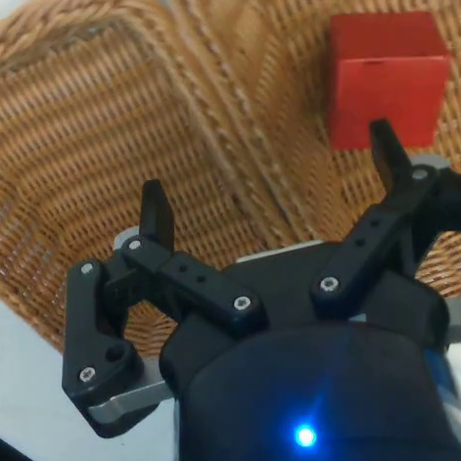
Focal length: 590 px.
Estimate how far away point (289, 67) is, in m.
0.328
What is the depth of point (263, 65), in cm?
30.4
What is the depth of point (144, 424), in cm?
64.1
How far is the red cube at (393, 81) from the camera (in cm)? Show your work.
True size ~ 5.2 cm
Endpoints: (330, 81), (447, 81)
Apparent size = 447 - 330 = 117 px
Distance = focal length * true size / apparent size = 590 * 5.2 / 117 = 26.2 cm
